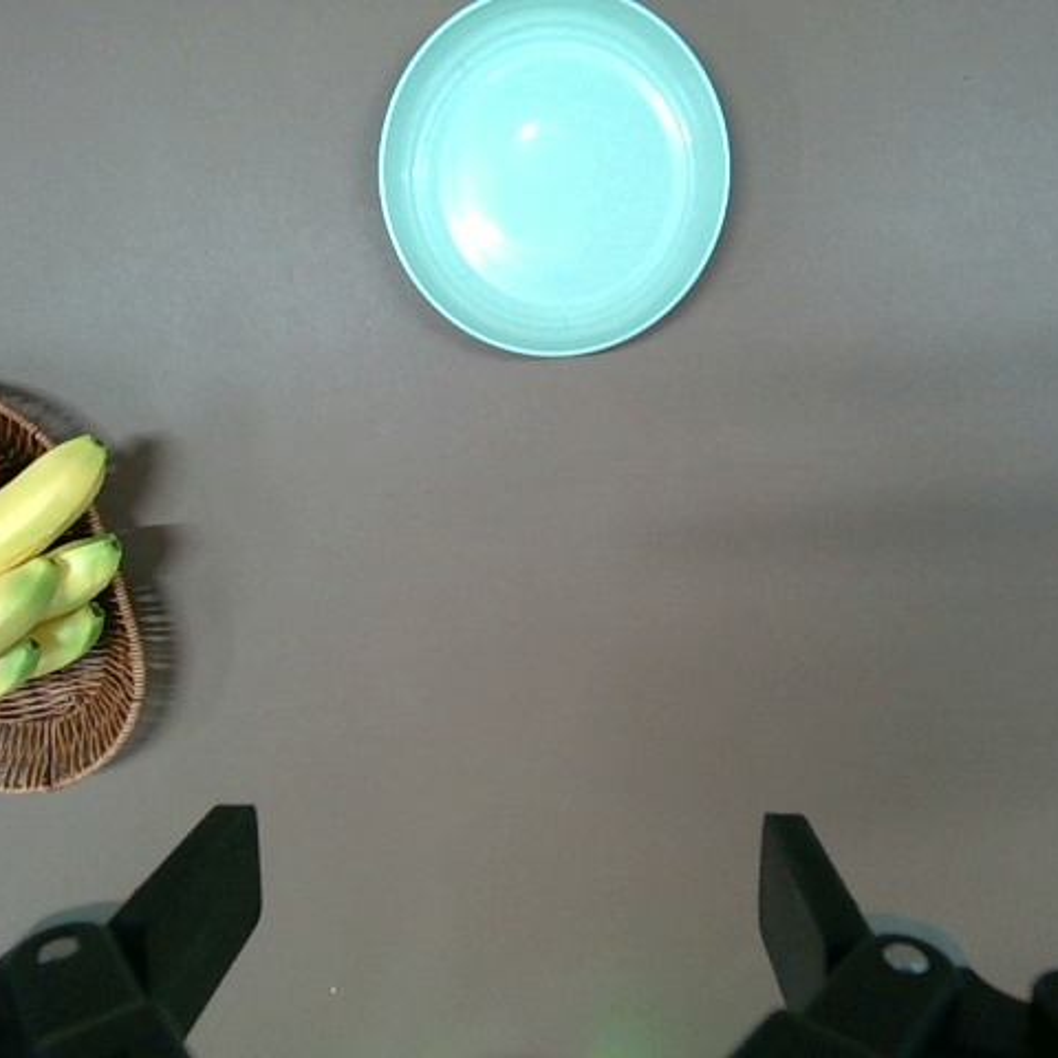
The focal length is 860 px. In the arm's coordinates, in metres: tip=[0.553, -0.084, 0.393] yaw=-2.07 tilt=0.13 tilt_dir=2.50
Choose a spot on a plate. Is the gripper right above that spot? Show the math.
Plate: pixel (554, 137)
Where the gripper would land: (559, 504)
Error right in the picture ≈ 0.003 m
Error up in the picture ≈ 0.219 m
Picture right, in the arm's axes = (cos(yaw), sin(yaw)) = (cos(-2.07), sin(-2.07)) = (-0.479, -0.878)
Picture up, in the arm's axes = (-sin(yaw), cos(yaw)) = (0.878, -0.479)
Move = error right * picture right + error up * picture up = 0.003 * (-0.479, -0.878) + 0.219 * (0.878, -0.479) = (0.191, -0.108) m
Goal = tip + move = (0.553, -0.084) + (0.191, -0.108) = (0.744, -0.192) m
Length of the move = sqrt(0.191^2 + (-0.108)^2) = 0.219 m
Lined up (within 0.02 m)? 0.219 >= 0.02, so no
